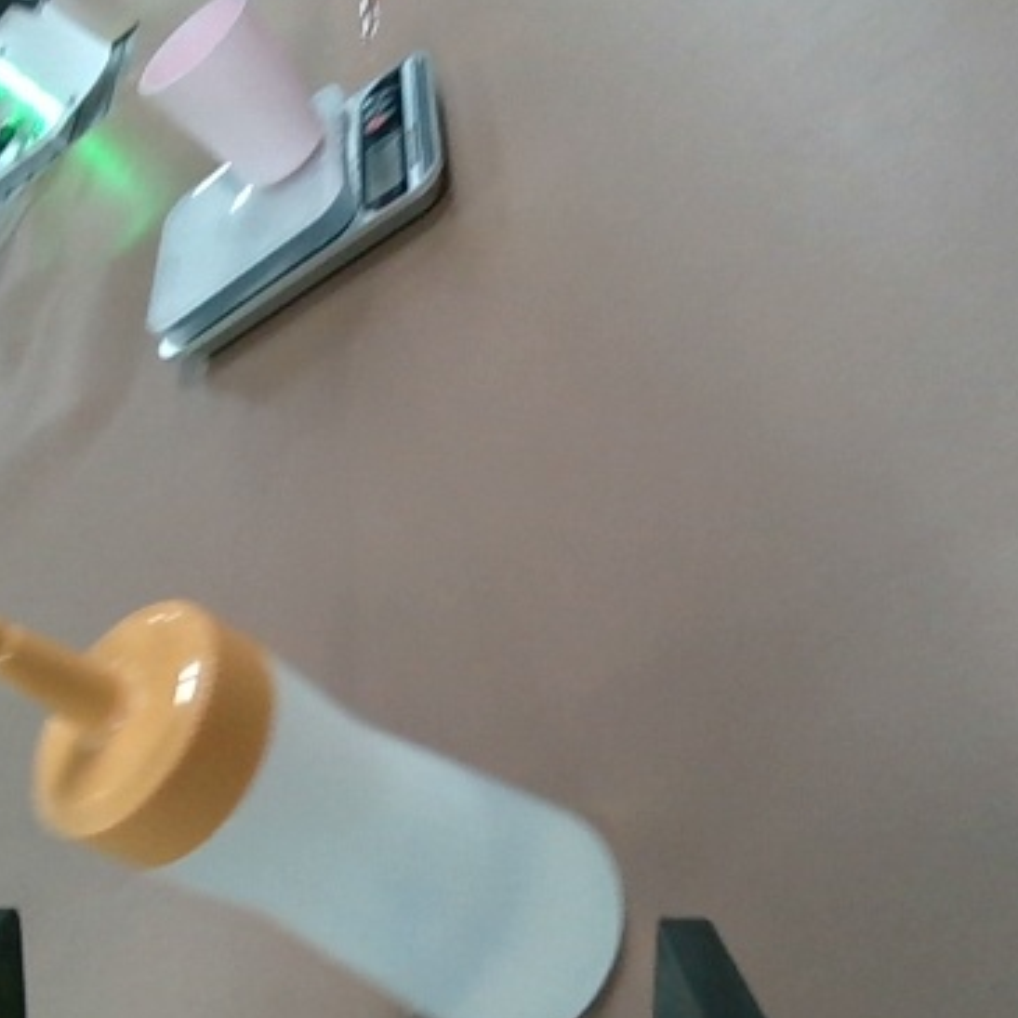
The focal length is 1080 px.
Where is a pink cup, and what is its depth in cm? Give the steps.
Pixel: (224, 79)
Edges: (179, 27), (309, 157)
Size in the image = √((309 - 179)² + (157 - 27)²) = 184 px
True size ≈ 10.1 cm
Distance = focal length × true size / size in the image = 1080 × 10.1 / 184 = 59.3 cm
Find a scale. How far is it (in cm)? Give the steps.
Pixel: (241, 249)
Edges: (152, 297), (436, 110)
Size in the image = √((436 - 152)² + (297 - 110)²) = 340 px
True size ≈ 19.8 cm
Distance = focal length × true size / size in the image = 1080 × 19.8 / 340 = 62.9 cm
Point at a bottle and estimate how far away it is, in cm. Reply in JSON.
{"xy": [193, 757], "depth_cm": 20.3}
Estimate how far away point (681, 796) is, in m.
0.310
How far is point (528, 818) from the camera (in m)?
0.297
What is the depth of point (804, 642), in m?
0.311
